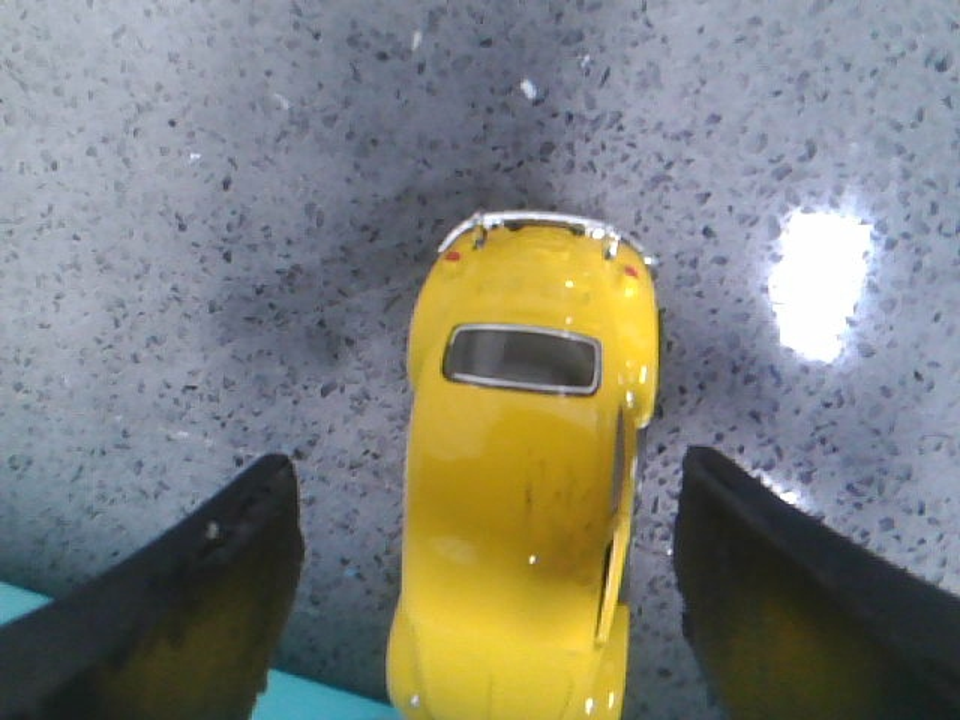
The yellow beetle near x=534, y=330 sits 35mm from the gripper's fingertips.
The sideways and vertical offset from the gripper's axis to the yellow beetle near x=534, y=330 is 9mm right and 33mm up.
